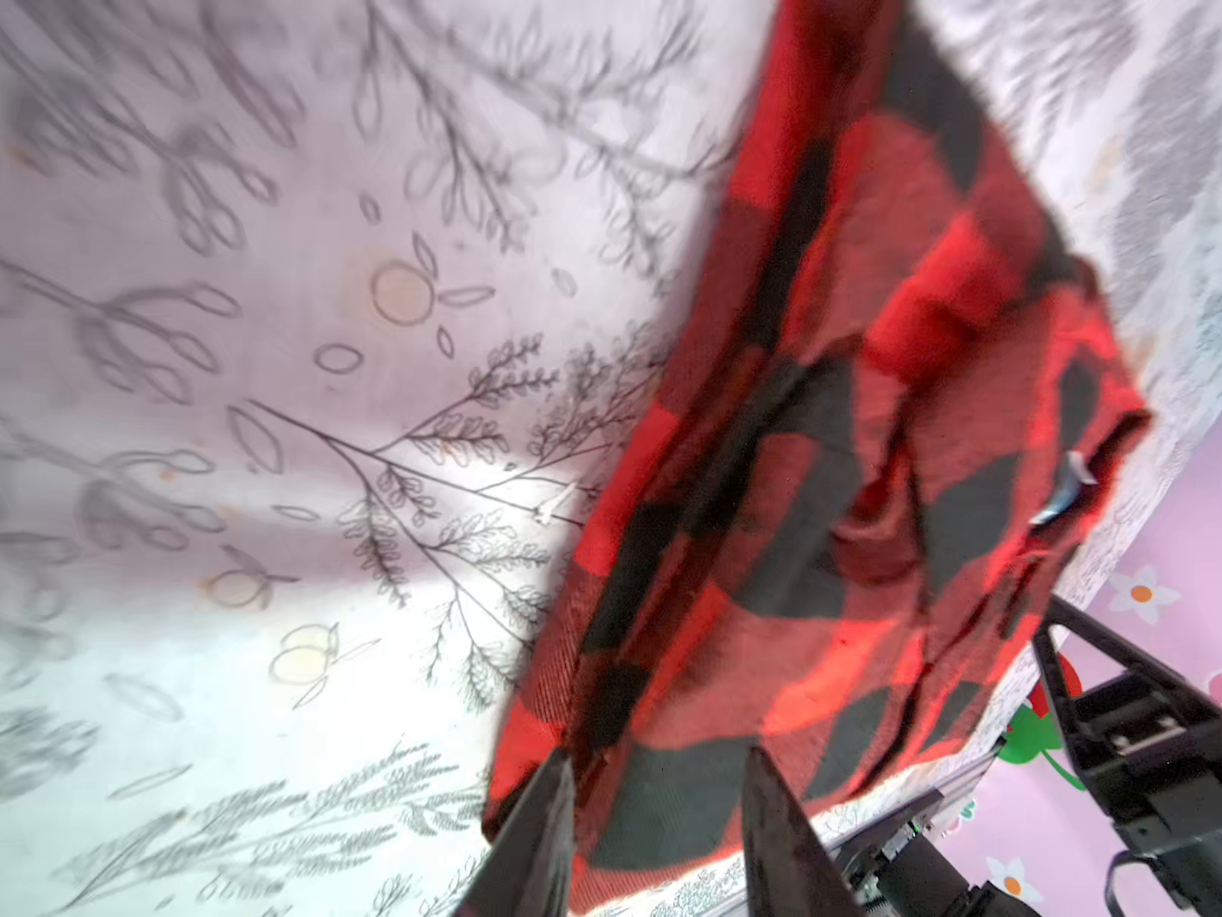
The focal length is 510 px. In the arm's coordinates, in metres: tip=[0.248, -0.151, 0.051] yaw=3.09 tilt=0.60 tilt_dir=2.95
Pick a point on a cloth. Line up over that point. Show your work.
Cloth: at (813, 575)
Going straight down, the gripper lands at: (573, 641)
Gap right in the image ≈ 0.043 m
Gap up in the image ≈ 0.020 m
Image right, in the arm's axes = (cos(yaw), sin(yaw)) = (cos(3.09), sin(3.09)) = (-0.999, 0.052)
Image up, in the arm's axes = (-sin(yaw), cos(yaw)) = (-0.052, -0.999)
Move = gap right × image right + gap up × image up = 0.043 × (-0.999, 0.052) + 0.020 × (-0.052, -0.999) = (-0.044, -0.018) m
Target = tip + move = (0.248, -0.151) + (-0.044, -0.018) = (0.204, -0.169) m
Length of the move = √((-0.044)² + (-0.018)²) = 0.048 m
Lined up already (within 0.02 m)? 0.048 ≥ 0.02, so no
